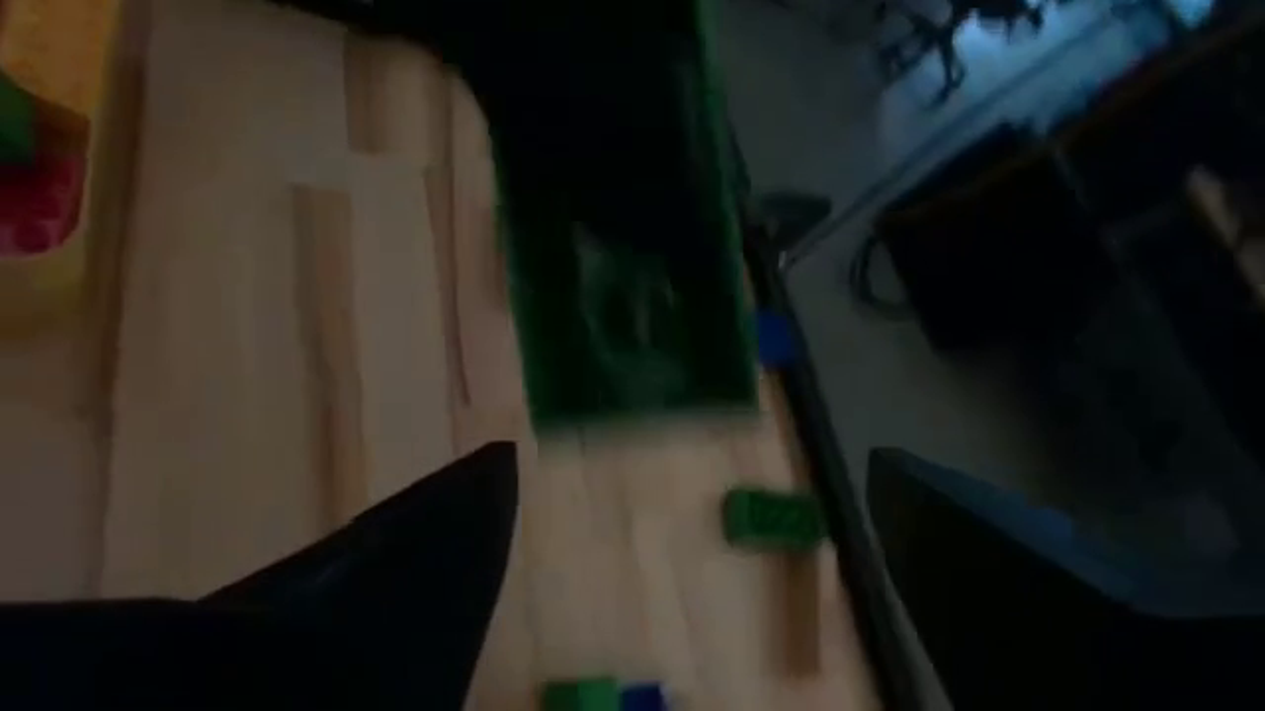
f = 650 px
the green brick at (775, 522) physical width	34 millimetres
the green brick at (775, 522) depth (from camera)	392 millimetres
